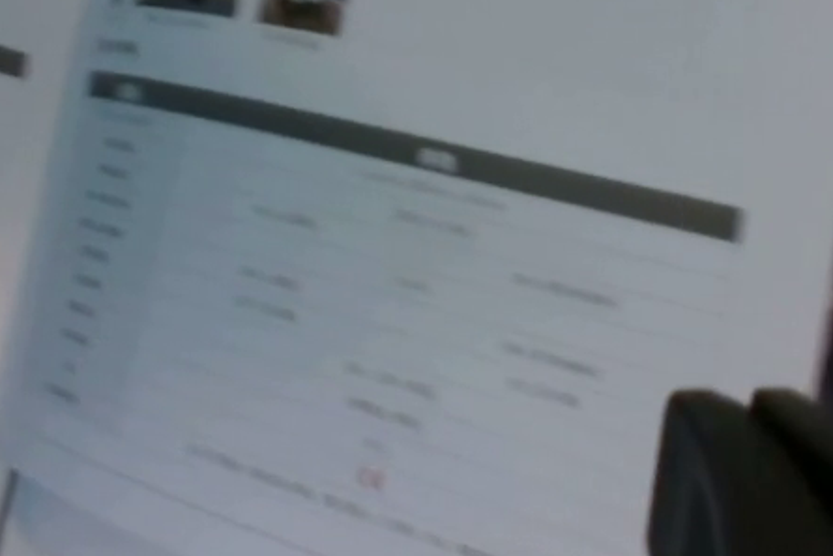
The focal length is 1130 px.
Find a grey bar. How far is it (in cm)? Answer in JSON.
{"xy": [650, 204], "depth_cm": 25.9}
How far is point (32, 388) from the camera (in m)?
0.33
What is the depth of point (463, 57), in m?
0.28
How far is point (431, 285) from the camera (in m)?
0.27
